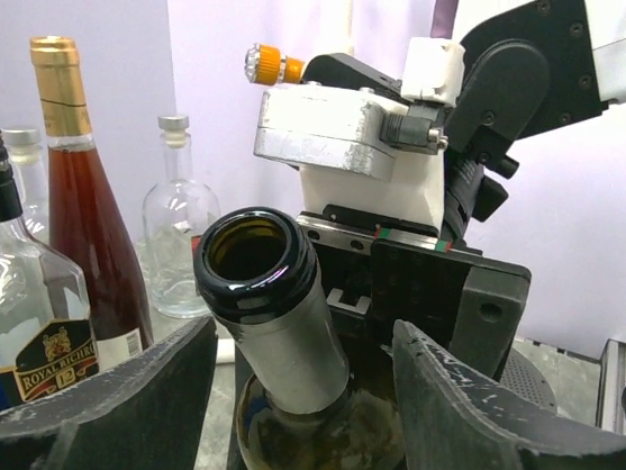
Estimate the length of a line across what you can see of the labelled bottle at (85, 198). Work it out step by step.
Actual span ~ 4.5 cm
Edge pixels: (50, 209), (111, 191)
Span in pixels = sqrt((111 - 50)**2 + (209 - 191)**2) = 64 px
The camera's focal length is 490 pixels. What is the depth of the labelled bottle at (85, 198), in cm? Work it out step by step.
Distance = focal length * actual span / span in pixels = 490 * 4.5 / 64 = 34.5 cm
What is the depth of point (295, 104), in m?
0.157
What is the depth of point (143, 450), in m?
0.088
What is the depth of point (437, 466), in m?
0.088
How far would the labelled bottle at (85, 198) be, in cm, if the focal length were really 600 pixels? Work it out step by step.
Distance = focal length * actual span / span in pixels = 600 * 4.5 / 64 = 42.2 cm
